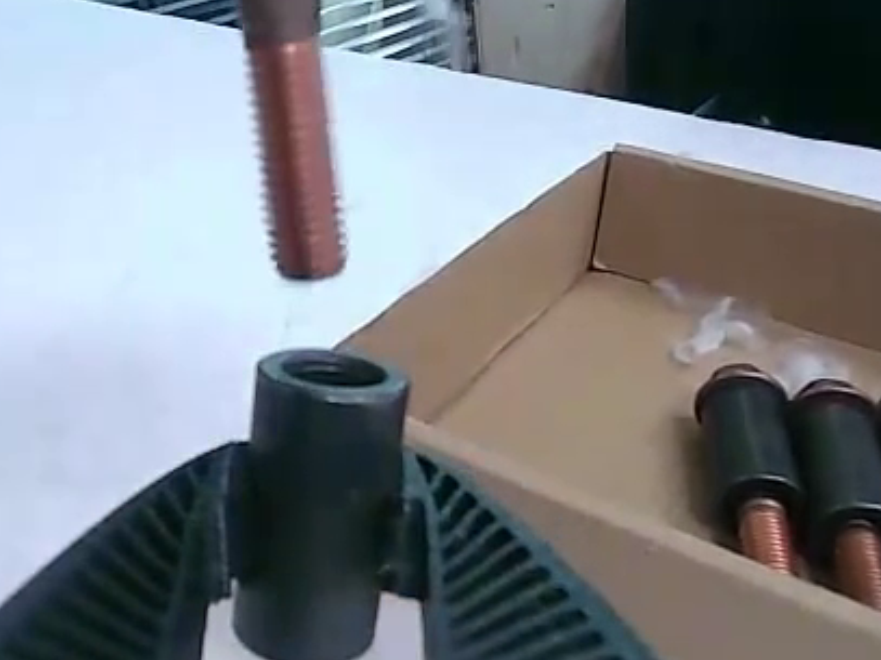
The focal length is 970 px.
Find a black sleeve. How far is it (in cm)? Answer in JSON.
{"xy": [323, 494], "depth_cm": 11.6}
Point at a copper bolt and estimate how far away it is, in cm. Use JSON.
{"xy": [282, 72], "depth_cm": 10.4}
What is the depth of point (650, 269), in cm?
30.2
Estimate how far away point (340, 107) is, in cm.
48.1
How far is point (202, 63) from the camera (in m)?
0.545
